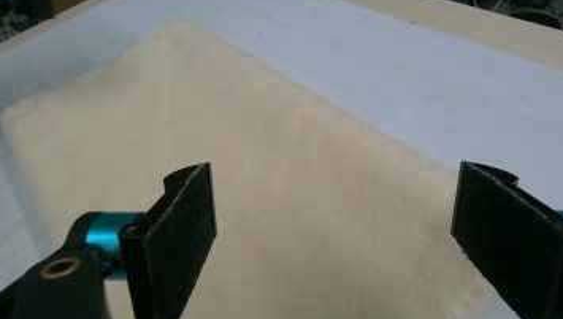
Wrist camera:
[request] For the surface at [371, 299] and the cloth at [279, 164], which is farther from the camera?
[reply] I'd go with the cloth at [279, 164].
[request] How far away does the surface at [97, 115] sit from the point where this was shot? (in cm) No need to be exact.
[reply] Approximately 28 cm.
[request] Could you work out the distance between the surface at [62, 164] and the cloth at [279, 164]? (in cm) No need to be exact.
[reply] Somewhere around 16 cm.
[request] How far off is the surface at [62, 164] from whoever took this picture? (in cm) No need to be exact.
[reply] About 24 cm from the camera.
